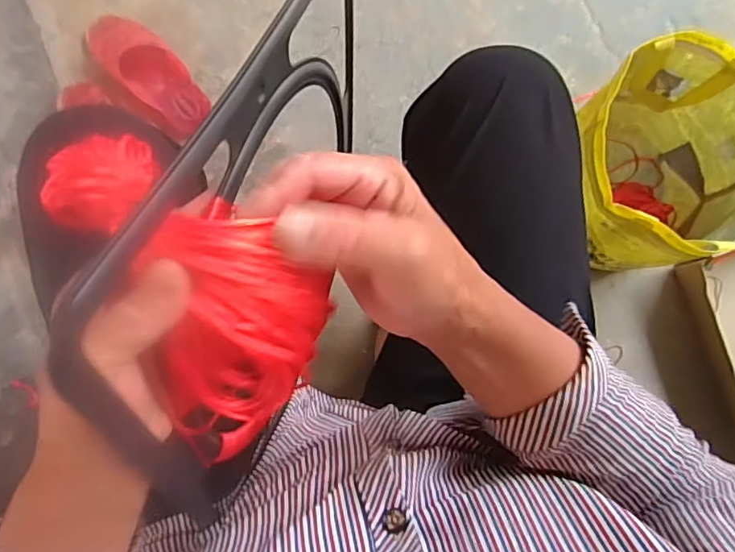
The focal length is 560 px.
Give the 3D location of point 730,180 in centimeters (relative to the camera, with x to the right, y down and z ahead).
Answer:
(46.9, -12.3, 73.9)

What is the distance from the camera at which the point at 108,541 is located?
280 millimetres

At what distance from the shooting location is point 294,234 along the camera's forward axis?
0.235 m

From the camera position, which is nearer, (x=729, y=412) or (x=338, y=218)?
(x=338, y=218)

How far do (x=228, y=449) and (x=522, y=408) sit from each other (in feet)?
0.612

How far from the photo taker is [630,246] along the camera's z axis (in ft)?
2.141

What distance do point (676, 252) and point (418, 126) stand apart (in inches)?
12.84

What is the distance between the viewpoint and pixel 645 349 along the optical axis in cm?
81.5

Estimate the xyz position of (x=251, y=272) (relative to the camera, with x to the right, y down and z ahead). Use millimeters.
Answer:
(-51, -1, 243)

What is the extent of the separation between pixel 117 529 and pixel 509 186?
1.191 feet

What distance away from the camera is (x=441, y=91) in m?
0.502

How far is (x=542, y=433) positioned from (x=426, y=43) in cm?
72.2

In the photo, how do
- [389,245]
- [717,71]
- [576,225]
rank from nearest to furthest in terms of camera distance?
[389,245], [576,225], [717,71]

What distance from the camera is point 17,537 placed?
0.836 feet

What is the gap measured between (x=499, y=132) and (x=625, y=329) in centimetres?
49.7

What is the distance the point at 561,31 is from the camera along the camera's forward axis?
0.891 meters

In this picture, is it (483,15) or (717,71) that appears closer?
(717,71)

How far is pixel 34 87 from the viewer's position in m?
0.865

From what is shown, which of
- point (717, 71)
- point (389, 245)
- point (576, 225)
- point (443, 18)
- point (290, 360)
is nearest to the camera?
point (389, 245)

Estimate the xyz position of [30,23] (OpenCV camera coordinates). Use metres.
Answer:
(-0.518, -0.385, 0.850)

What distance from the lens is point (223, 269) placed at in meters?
0.237

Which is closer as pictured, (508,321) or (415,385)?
(508,321)

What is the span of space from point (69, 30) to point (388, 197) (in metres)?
0.818
